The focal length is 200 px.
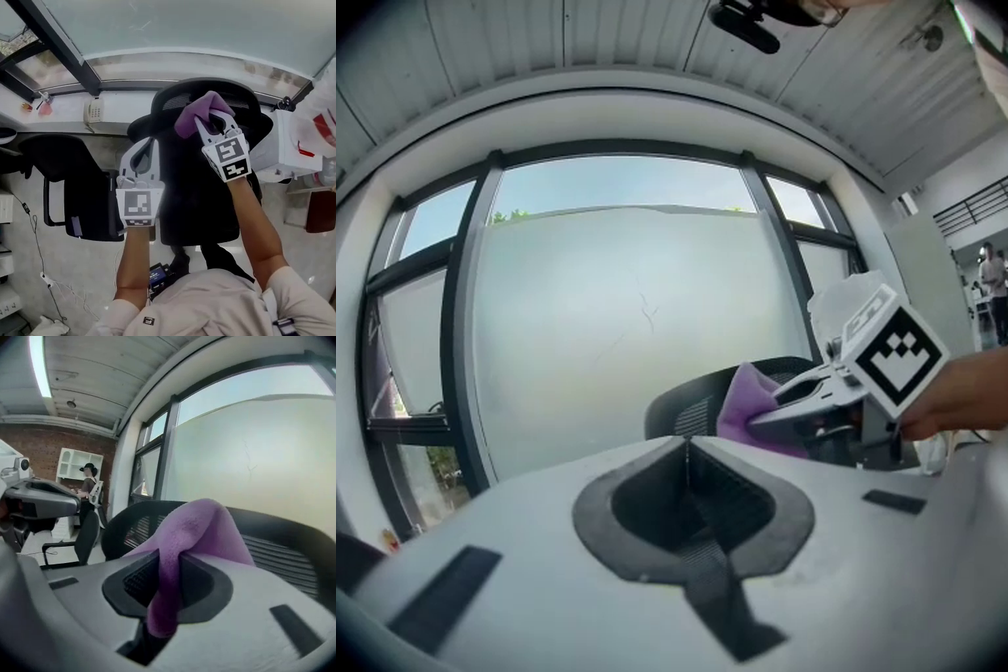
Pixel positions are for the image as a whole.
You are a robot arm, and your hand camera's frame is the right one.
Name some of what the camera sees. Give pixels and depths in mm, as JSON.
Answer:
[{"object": "cloth", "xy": [743, 402], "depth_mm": 204}]

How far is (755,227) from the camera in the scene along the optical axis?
1.05 m

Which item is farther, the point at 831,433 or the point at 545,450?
the point at 545,450

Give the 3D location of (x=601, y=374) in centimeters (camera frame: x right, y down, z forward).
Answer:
(-28.2, 15.5, 76.7)

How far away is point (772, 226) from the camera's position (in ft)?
3.42

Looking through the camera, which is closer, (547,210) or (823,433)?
(823,433)

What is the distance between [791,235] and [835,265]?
0.57 metres

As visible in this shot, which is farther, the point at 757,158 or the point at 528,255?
the point at 757,158

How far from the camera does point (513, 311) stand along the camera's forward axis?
2.370 ft

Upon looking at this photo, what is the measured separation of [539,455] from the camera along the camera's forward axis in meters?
0.67

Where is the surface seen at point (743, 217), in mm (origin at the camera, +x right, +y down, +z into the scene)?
(422, -716, 1038)

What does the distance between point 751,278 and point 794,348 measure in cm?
45.5

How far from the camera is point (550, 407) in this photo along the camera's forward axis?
708 millimetres

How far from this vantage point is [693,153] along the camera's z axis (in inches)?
40.93

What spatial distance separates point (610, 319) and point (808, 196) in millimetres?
1987

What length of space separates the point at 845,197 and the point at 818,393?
2.11 metres

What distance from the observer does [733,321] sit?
0.92m

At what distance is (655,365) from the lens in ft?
2.67
